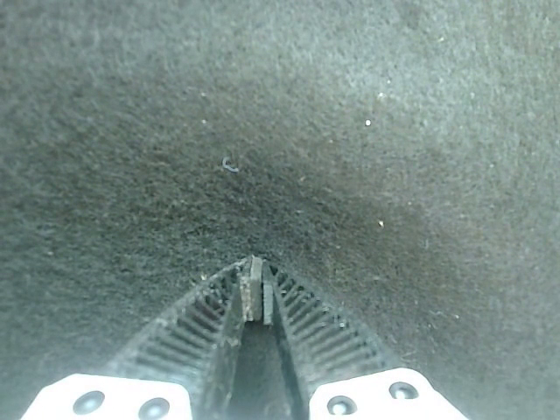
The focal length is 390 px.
1. how far away is pixel (331, 166) from the camera in this shot
133 mm from the camera.
2. How far is pixel (136, 271) from me, looking through this camera?
That's 128 mm.
3. What margin of depth does pixel (361, 52) have over pixel (92, 407)?
Looks like 59 mm.
4. How far is pixel (423, 172) from where the picture was taken?
Approximately 137 mm.
5. So how far away from us is pixel (288, 78) in this picture?
It's about 129 mm away.
